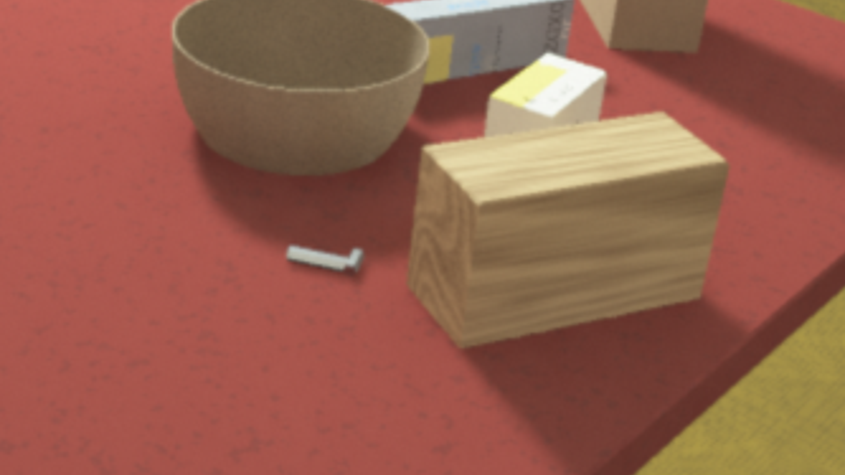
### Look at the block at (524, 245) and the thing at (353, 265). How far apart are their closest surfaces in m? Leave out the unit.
0.026

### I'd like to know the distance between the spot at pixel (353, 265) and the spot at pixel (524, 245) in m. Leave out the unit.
0.102

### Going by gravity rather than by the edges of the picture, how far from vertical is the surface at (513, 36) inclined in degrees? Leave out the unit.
0

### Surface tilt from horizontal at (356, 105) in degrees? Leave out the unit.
87

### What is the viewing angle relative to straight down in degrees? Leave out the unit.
59

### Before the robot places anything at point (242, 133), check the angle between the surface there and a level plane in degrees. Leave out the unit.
73

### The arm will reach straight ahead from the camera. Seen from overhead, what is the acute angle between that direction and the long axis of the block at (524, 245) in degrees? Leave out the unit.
60

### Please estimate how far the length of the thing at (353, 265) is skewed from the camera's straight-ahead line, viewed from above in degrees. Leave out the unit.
81

